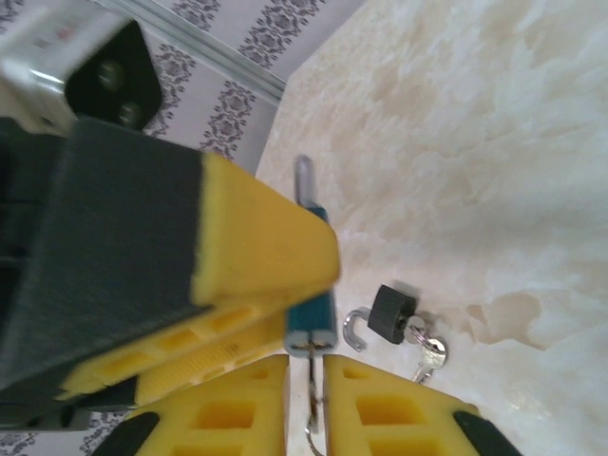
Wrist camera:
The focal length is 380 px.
Input: From where the camera stands, is the surface at (202, 157) or the small black padlock at (391, 314) closer?
Output: surface at (202, 157)
Input: What's the depth to the surface at (465, 135)? (in cm)
Output: 26.0
Input: What distance separates the surface at (67, 163) from the camera? (in cm)
Output: 7.8
Input: Compute the norm of the vector from the surface at (67, 163) to the small black padlock at (391, 314). (in cm)
Output: 20.3
Input: is the camera less than 17 centimeters away from the surface at (523, 70)
Yes or no?
Output: No
